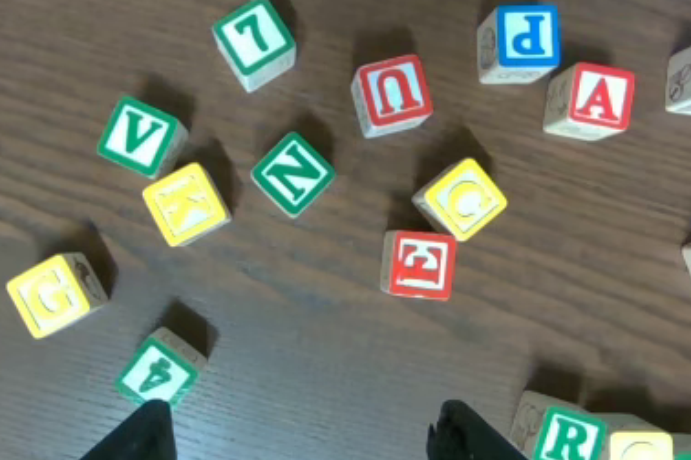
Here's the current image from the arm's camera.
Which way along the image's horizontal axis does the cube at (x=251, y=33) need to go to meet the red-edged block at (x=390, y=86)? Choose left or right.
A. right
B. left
A

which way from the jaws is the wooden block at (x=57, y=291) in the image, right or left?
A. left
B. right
A

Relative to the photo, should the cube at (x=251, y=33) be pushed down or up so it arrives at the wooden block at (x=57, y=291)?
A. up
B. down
B

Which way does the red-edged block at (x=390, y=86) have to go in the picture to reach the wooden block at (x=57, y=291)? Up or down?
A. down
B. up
A

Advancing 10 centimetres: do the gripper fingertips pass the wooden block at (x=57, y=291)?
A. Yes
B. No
B

